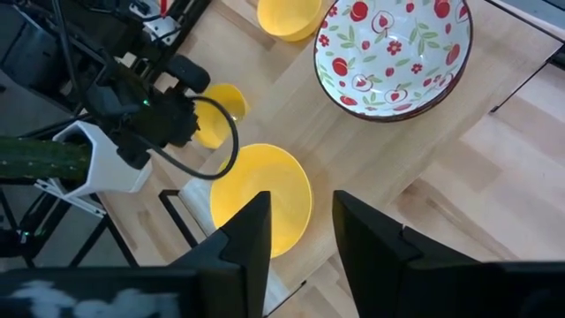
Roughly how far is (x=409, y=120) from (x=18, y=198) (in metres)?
3.040

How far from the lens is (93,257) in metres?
1.986

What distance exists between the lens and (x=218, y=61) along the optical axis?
589mm

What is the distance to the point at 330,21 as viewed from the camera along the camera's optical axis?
0.253 m

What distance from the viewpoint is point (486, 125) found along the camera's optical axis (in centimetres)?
38.5

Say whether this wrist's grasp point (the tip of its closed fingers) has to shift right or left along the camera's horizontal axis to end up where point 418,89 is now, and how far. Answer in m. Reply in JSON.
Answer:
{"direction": "right", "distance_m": 0.108}

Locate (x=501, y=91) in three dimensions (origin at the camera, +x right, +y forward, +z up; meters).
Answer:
(0.204, 0.262, 0.061)

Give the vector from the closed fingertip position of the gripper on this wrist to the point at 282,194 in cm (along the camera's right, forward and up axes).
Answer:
(-0.9, 21.4, -2.3)

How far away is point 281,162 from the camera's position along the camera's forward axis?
314 millimetres

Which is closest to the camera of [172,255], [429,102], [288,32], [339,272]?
[429,102]

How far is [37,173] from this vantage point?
471 millimetres

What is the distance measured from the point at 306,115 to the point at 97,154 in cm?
39.8

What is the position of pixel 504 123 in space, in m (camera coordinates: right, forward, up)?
(0.297, 0.378, 0.046)

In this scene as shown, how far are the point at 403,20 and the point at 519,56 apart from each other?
111 millimetres

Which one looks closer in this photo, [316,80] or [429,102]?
[429,102]

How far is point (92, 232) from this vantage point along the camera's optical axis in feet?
6.625

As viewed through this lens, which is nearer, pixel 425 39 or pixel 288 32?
pixel 425 39

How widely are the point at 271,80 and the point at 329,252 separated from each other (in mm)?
338

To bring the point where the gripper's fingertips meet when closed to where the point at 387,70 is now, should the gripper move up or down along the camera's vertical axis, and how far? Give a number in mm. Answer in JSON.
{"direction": "up", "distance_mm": 101}

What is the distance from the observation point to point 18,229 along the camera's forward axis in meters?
0.733

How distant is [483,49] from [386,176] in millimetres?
151

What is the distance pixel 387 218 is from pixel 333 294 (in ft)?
1.345

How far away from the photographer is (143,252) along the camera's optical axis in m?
0.610

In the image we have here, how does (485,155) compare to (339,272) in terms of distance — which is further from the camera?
(339,272)

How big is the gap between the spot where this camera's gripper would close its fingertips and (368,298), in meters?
0.037

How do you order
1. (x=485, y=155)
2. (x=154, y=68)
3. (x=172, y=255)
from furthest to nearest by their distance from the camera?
(x=154, y=68)
(x=172, y=255)
(x=485, y=155)

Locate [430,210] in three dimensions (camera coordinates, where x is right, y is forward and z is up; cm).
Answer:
(21.0, 40.2, -7.4)
